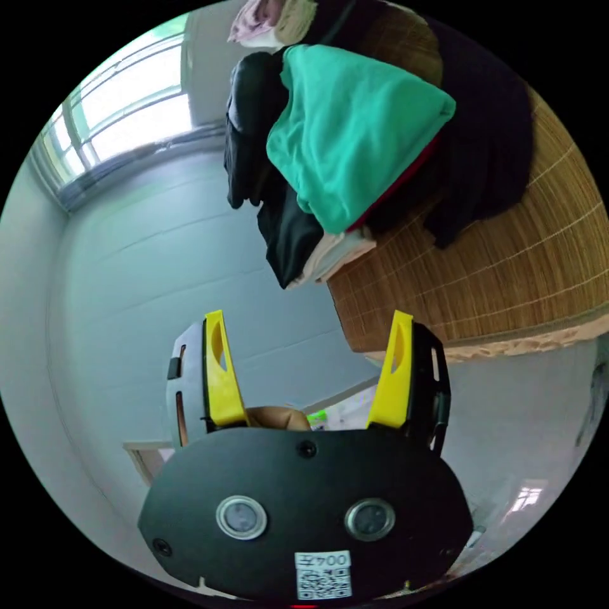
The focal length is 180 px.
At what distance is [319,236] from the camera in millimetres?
277
